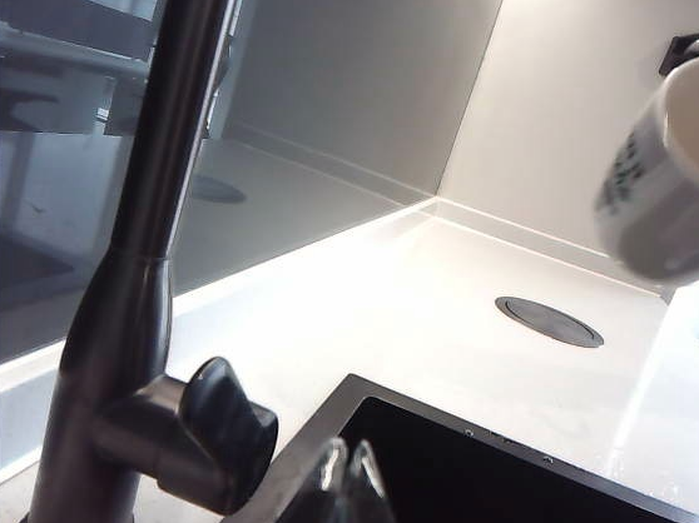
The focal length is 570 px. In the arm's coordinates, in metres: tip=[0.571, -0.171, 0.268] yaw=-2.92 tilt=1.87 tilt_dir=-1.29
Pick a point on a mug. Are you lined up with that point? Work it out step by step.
Mug: pixel (695, 199)
Going straight down, the gripper lands: below the picture
Error right in the picture ≈ 0.131 m
Error up in the picture ≈ 0.165 m
Picture right, in the arm's axes = (cos(yaw), sin(yaw)) = (cos(-2.92), sin(-2.92)) = (-0.976, -0.220)
Picture up, in the arm's axes = (-sin(yaw), cos(yaw)) = (0.220, -0.976)
Move = error right * picture right + error up * picture up = 0.131 * (-0.976, -0.220) + 0.165 * (0.220, -0.976) = (-0.092, -0.190) m
Goal = tip + move = (0.571, -0.171) + (-0.092, -0.190) = (0.479, -0.361) m
Distance to move = sqrt((-0.092)^2 + (-0.190)^2) = 0.211 m
Lined up (within 0.02 m)? 0.211 >= 0.02, so no
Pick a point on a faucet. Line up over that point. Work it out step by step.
Faucet: pixel (124, 419)
Going straight down, the gripper lands: below the picture
Error right in the picture ≈ -0.086 m
Error up in the picture ≈ 0.123 m
Picture right, in the arm's axes = (cos(yaw), sin(yaw)) = (cos(-2.92), sin(-2.92)) = (-0.976, -0.220)
Picture up, in the arm's axes = (-sin(yaw), cos(yaw)) = (0.220, -0.976)
Move = error right * picture right + error up * picture up = -0.086 * (-0.976, -0.220) + 0.123 * (0.220, -0.976) = (0.111, -0.101) m
Goal = tip + move = (0.571, -0.171) + (0.111, -0.101) = (0.682, -0.272) m
Distance to move = sqrt(0.111^2 + (-0.101)^2) = 0.150 m
Lined up before the move (within 0.02 m)? 0.150 >= 0.02, so no
